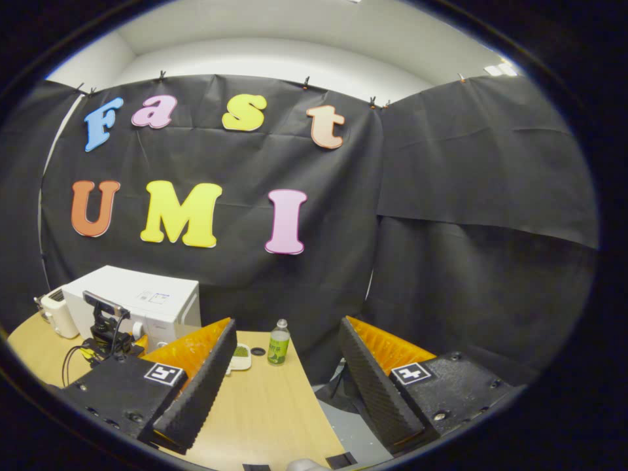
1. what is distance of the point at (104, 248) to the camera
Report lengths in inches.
22.1 inches
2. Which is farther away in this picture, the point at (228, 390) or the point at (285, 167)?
The point at (285, 167)
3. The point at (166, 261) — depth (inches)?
28.2 inches
